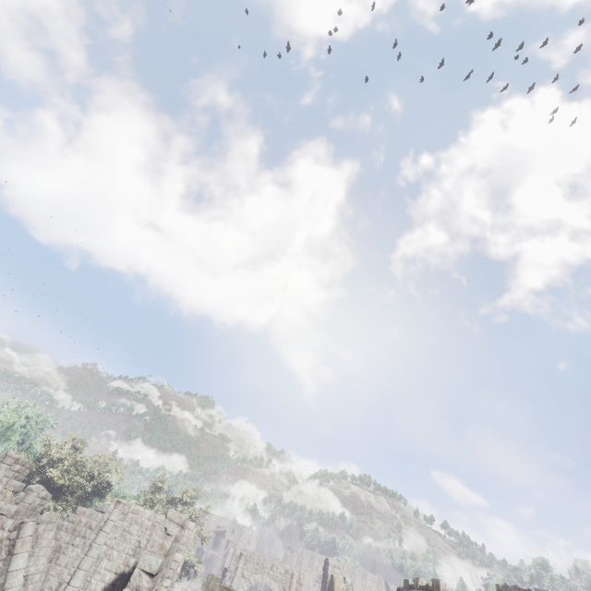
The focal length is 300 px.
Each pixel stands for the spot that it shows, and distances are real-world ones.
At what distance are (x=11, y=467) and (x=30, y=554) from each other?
4499 mm

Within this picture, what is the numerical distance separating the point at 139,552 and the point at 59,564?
14.4ft

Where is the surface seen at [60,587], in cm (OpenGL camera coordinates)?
(-1357, -1688, -1706)

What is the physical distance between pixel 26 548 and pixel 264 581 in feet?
80.6

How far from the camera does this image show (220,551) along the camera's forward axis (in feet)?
198

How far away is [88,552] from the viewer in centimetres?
1802

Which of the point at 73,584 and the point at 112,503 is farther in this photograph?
the point at 112,503

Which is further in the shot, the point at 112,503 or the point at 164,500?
the point at 164,500

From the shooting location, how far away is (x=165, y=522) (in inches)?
487

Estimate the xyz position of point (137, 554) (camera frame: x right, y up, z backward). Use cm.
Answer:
(-1008, -1649, -1881)

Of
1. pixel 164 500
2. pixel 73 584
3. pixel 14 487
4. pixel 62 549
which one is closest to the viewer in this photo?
pixel 14 487

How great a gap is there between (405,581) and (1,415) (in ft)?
120

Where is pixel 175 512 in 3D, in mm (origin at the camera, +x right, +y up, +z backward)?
(-5198, -9452, -12844)

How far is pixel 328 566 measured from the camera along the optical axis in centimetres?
2416

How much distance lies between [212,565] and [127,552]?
57486 mm

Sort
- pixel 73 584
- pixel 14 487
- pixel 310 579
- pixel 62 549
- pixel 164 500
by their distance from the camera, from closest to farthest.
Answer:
1. pixel 14 487
2. pixel 73 584
3. pixel 62 549
4. pixel 164 500
5. pixel 310 579

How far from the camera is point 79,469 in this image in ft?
84.2

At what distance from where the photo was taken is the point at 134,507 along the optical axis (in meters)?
20.2

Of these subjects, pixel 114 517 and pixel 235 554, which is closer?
pixel 114 517

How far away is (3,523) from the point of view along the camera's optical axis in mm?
14859

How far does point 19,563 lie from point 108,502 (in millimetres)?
15799

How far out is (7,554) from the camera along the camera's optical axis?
14203 millimetres

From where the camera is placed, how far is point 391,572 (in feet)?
257
